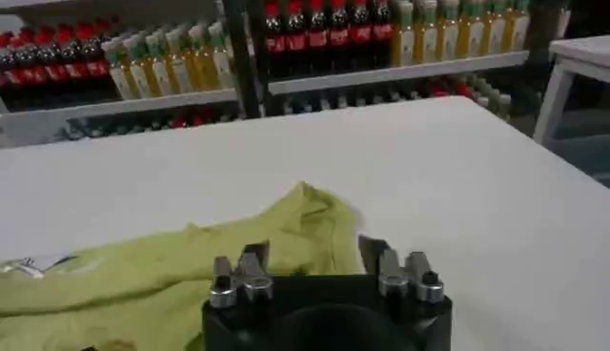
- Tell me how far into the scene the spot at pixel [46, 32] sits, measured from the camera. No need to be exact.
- Roughly 110cm.
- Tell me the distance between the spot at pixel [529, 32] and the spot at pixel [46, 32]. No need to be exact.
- 166cm or so.
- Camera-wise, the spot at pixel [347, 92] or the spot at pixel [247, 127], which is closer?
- Closer: the spot at pixel [247, 127]
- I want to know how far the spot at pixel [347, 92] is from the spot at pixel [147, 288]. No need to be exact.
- Estimated: 116cm.
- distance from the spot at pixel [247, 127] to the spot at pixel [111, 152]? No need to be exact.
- About 25cm, straight-line.
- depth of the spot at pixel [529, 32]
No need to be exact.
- I'd estimate 104cm.
